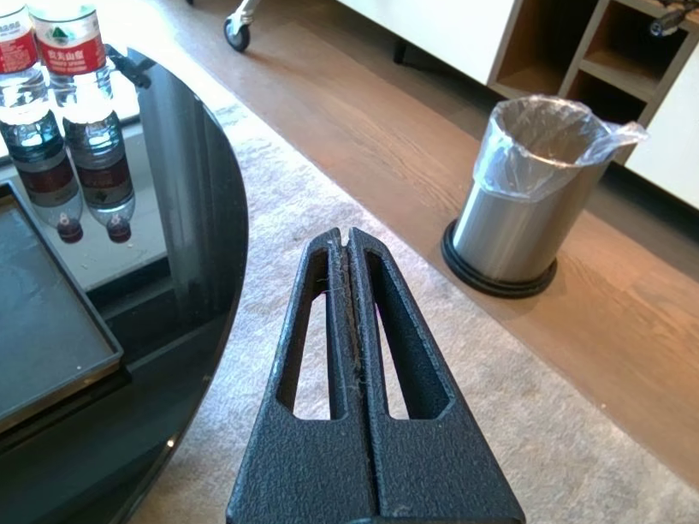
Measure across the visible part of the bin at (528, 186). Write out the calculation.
Real size ≈ 36.9 cm
Edge pixels: (465, 282), (582, 105)
Size in the image = √((582 − 465)² + (282 − 105)²) = 212 px
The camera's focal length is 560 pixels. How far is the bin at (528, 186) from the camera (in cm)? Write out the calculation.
Distance = focal length × real size / size in the image = 560 × 36.9 / 212 = 97.5 cm
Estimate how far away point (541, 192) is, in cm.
87.7
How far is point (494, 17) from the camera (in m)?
1.278
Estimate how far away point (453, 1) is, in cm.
135.0
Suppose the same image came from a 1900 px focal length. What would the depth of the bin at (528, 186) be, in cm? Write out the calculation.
Distance = focal length × real size / size in the image = 1900 × 36.9 / 212 = 330.7 cm
